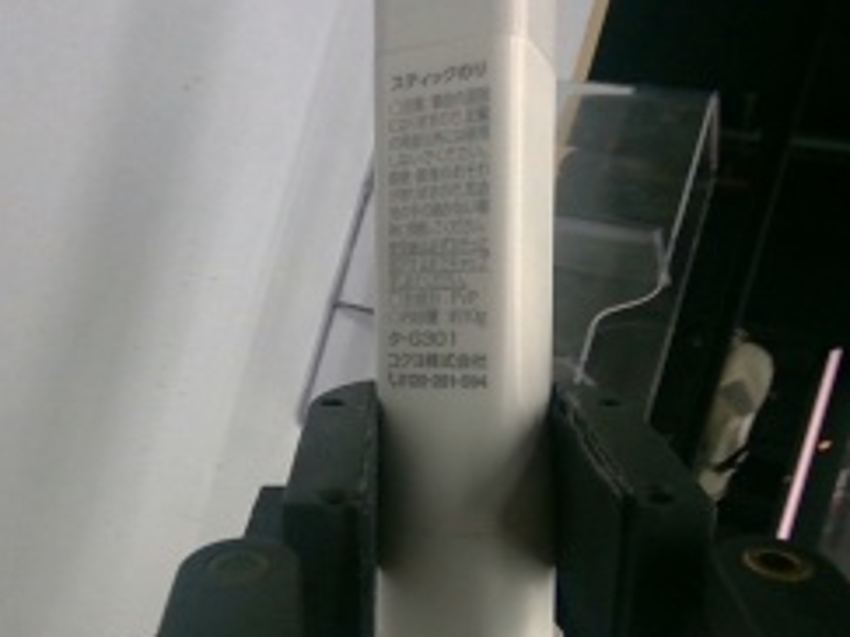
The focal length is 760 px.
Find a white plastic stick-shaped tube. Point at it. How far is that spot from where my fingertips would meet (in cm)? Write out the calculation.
Where the fingertips would meet: at (457, 445), depth ≈ 11.2 cm
White plastic stick-shaped tube: at (463, 169), depth ≈ 8.1 cm
Forward = object depth − fingertip depth = 8.1 − 11.2 = -3.1 cm
Right of the fingertips ≈ -0.2 cm
Down from the fingertips ≈ -3.1 cm
Straight-line distance = √(forward² + right² + down²) = √((-3.1)² + (-0.2)² + (-3.1)²) = 4.4 cm
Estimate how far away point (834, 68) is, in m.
1.346
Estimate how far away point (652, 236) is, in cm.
21.1
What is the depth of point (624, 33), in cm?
142.8
